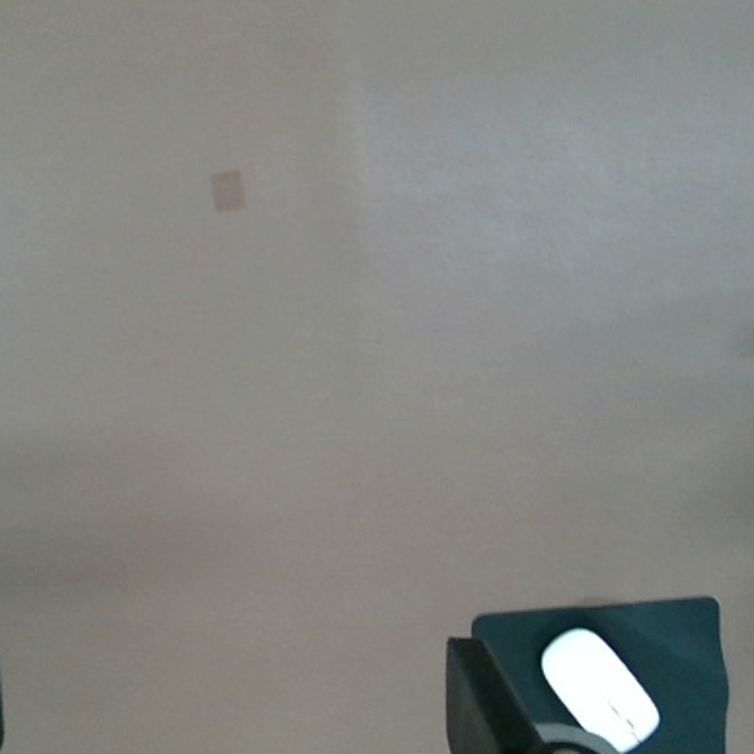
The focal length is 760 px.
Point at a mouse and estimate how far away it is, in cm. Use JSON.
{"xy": [591, 680], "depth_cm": 60.2}
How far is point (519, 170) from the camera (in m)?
0.584
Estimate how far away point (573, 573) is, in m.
0.613
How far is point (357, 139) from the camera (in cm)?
58.1
